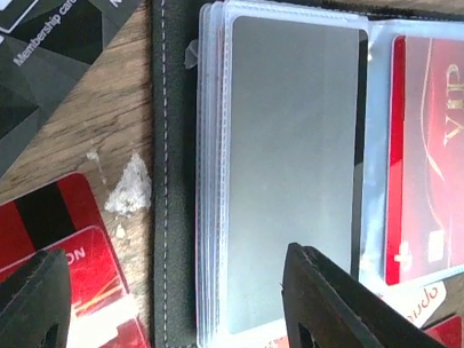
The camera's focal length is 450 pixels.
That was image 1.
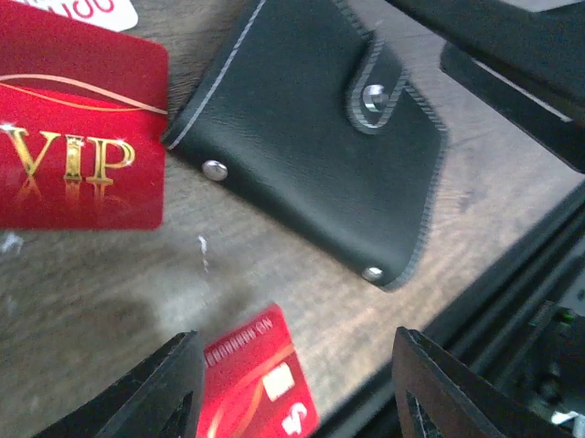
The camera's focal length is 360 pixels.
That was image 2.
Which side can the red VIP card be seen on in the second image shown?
left
